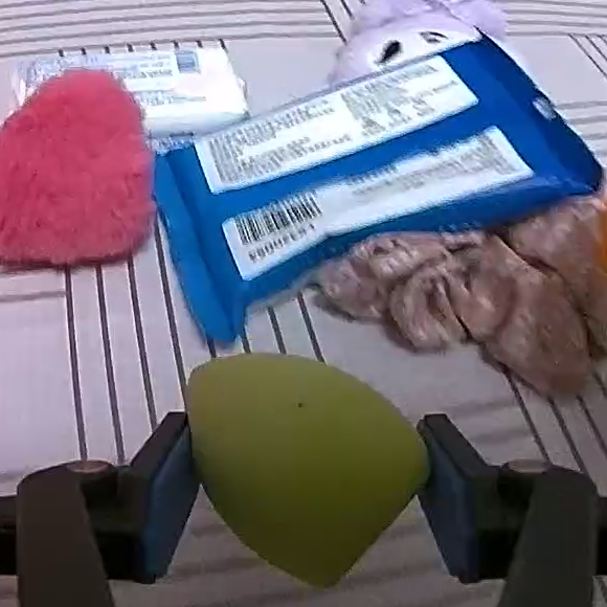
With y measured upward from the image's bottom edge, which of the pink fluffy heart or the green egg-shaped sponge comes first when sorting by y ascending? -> The green egg-shaped sponge.
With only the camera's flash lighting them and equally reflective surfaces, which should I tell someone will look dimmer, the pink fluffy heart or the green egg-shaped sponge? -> The pink fluffy heart.
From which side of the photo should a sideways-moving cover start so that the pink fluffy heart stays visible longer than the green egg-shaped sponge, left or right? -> Right.
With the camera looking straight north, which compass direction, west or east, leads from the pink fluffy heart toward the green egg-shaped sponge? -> East.
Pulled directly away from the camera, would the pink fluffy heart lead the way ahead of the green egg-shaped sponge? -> Yes.
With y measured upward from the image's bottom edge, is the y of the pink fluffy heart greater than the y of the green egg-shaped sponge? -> Yes.
